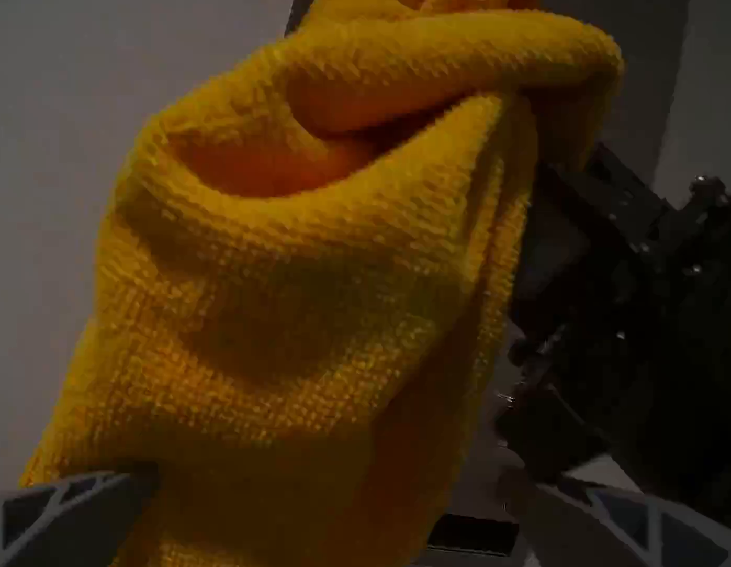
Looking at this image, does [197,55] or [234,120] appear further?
[197,55]

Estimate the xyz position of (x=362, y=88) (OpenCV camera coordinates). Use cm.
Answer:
(0.0, -3.8, 9.9)

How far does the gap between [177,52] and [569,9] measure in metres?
0.304

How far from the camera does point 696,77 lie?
1.633ft

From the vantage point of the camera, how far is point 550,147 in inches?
5.48

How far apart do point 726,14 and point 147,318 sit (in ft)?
2.171

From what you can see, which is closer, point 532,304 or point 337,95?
point 337,95

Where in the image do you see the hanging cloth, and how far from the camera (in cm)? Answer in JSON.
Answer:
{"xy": [293, 320], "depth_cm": 9.5}

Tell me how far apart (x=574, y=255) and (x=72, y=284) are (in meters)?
0.367

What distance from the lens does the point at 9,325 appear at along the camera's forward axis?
1.183 feet

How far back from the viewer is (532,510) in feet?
0.317

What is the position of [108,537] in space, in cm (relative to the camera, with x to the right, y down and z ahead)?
(-4.7, 4.6, 8.3)

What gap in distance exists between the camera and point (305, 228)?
0.296ft

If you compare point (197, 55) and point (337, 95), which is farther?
point (197, 55)

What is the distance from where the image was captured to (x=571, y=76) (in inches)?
4.53

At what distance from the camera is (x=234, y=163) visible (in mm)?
97

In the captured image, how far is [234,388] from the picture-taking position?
0.331ft

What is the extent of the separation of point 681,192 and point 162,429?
0.555 meters
